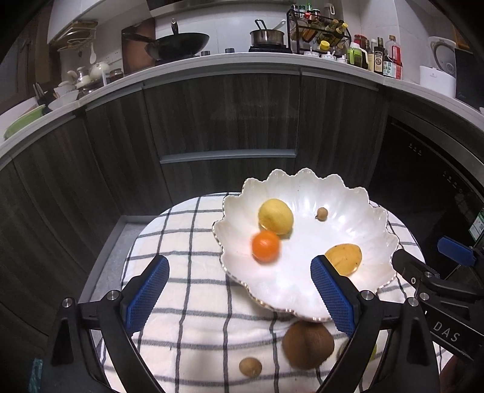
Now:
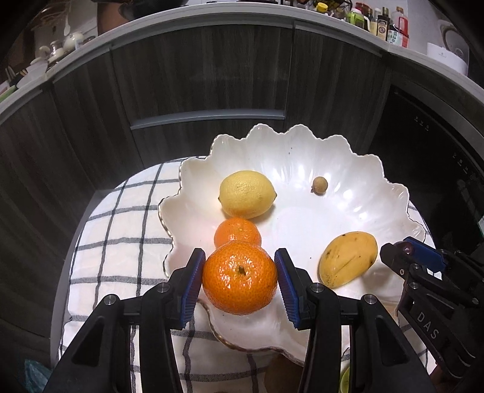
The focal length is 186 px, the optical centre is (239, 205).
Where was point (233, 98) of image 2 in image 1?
[251, 139]
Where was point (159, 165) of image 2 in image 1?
[197, 198]
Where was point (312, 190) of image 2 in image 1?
[316, 217]
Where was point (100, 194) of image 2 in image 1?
[125, 220]
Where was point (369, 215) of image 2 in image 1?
[358, 233]
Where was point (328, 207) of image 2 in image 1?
[327, 229]
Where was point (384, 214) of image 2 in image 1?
[370, 231]
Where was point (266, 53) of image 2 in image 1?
[278, 99]
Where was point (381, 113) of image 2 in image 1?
[381, 144]
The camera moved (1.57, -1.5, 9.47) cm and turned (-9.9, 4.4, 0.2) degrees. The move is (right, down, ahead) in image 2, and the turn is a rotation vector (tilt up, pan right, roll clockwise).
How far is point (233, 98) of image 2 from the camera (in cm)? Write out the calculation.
Match in image 1: (251, 139)
Lens distortion: too large to triangulate
Depth by eye: about 55.1 cm
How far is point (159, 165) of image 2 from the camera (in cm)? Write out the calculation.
Match in image 1: (197, 198)
Lens distortion: too large to triangulate
Depth by eye: about 30.7 cm
